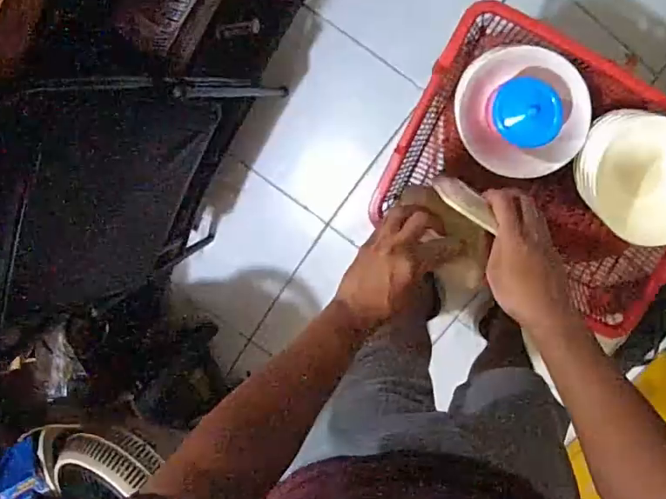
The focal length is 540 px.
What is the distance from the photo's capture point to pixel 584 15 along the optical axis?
109.8 centimetres

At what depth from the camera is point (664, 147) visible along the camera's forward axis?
0.502m

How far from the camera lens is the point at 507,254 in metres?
0.494

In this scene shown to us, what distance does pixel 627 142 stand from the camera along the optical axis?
51.3cm

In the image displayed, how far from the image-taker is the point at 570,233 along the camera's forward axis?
2.385 ft

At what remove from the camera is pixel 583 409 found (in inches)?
14.76

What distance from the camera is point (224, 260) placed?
1.452 m
